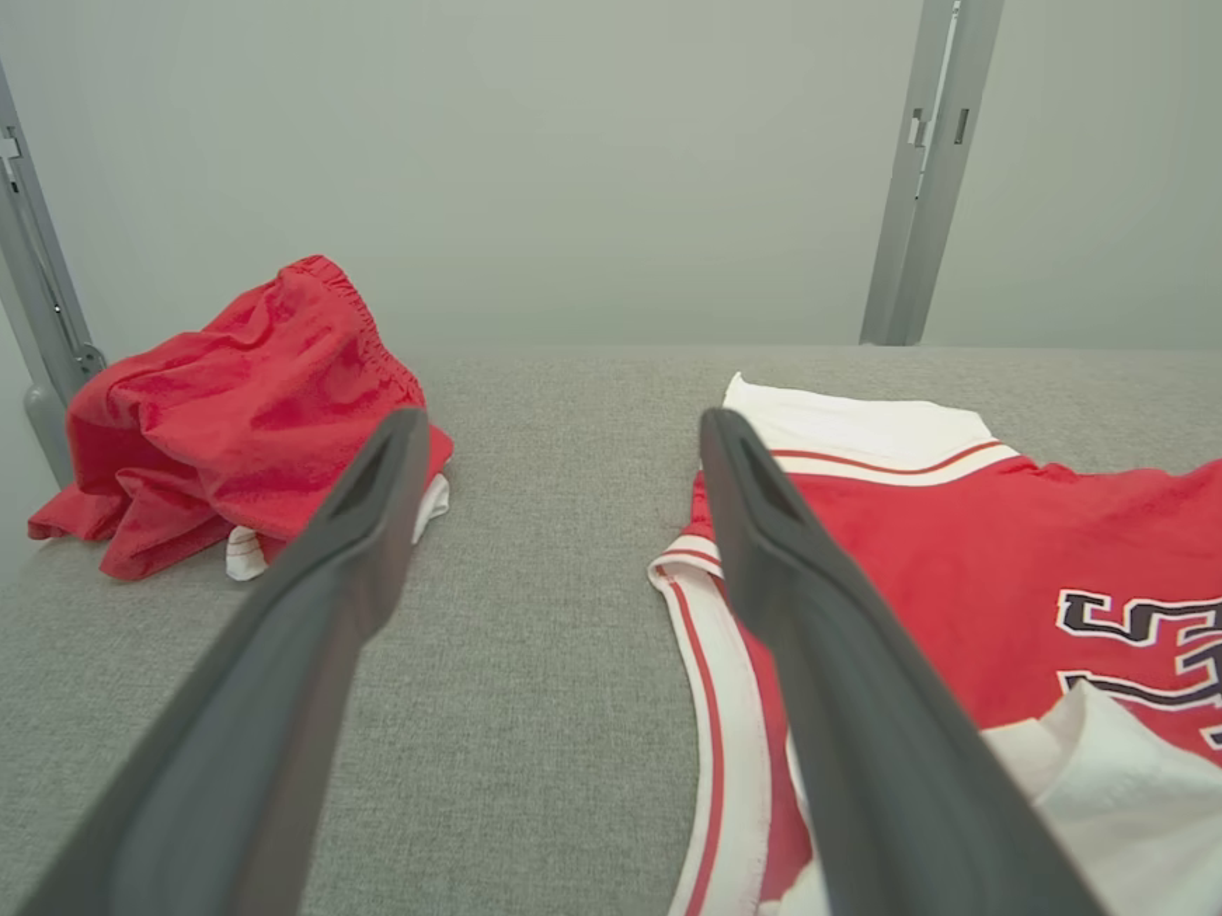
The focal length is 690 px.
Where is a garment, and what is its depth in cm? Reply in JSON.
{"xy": [225, 422], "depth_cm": 28.2}
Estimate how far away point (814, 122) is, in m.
0.695
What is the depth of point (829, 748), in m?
0.064
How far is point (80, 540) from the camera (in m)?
0.343
